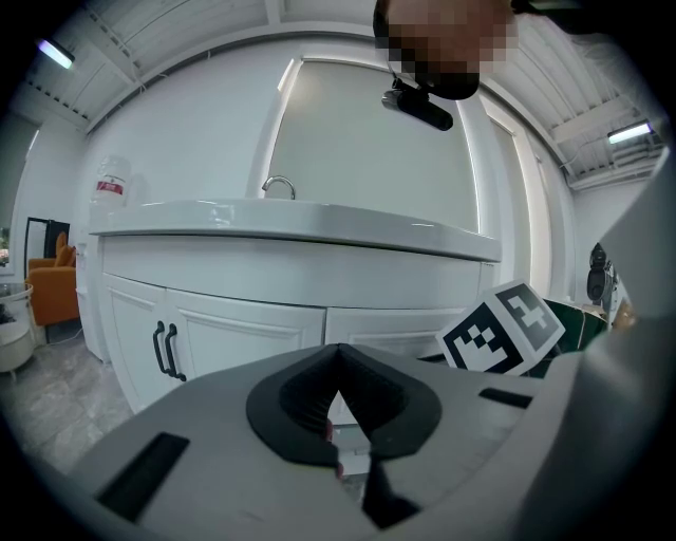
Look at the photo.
From this vantage point, how far off is the tap at x=278, y=178 (cm)? 55.2 cm
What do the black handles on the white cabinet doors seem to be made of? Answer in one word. Metal
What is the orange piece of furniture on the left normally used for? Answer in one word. Sitting
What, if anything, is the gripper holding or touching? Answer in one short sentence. The gripper doesn't appear to be holding anything.
